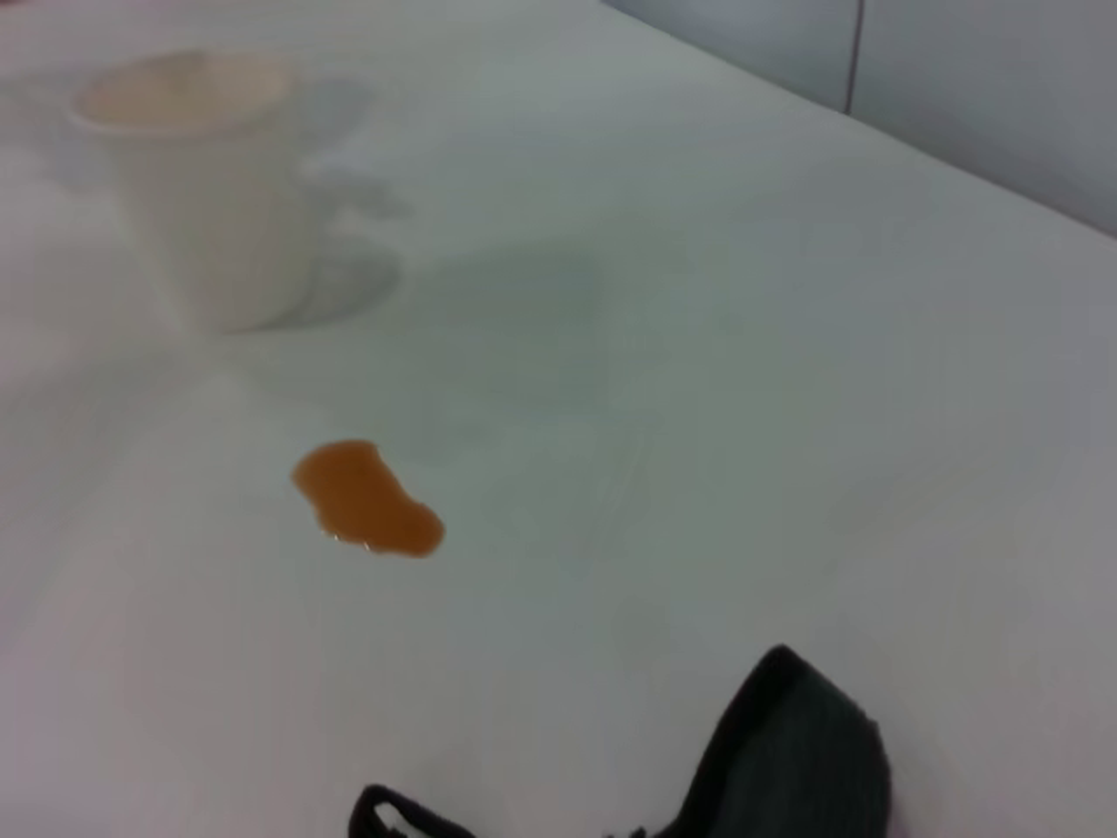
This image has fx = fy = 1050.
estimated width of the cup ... 0.063 m
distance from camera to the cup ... 0.345 m
